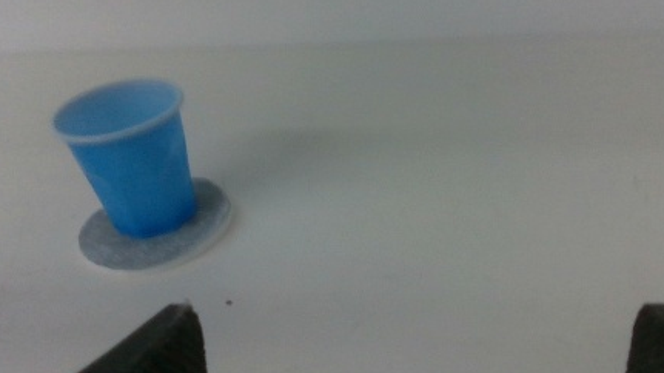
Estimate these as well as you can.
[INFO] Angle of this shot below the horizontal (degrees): 32
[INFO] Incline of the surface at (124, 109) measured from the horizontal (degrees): 21
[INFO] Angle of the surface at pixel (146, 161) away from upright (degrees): 8
